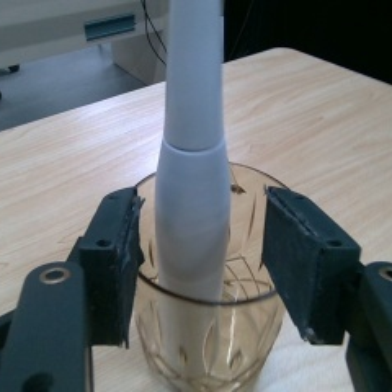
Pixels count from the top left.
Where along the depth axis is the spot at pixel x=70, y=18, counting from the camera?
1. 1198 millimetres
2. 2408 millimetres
1
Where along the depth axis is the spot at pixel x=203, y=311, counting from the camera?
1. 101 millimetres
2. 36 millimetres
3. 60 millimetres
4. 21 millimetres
1
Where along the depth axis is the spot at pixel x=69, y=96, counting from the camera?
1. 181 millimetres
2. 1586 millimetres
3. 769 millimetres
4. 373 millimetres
2
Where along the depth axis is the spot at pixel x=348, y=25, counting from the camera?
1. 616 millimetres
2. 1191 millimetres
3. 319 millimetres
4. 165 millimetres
2
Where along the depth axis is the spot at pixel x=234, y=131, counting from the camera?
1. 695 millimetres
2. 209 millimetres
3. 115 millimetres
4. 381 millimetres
4
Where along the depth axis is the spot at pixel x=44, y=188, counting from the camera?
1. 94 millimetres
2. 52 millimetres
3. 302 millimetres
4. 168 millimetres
3
